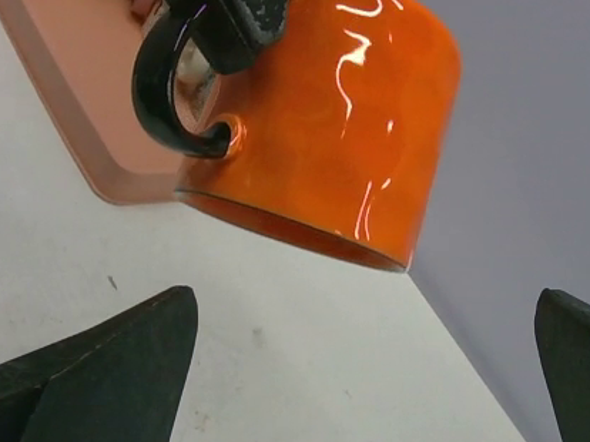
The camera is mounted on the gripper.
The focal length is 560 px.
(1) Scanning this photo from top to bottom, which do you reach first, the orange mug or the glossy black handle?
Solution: The glossy black handle.
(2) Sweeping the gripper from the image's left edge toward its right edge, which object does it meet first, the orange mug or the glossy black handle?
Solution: The glossy black handle.
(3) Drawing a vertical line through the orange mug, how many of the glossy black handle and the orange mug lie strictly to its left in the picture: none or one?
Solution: One.
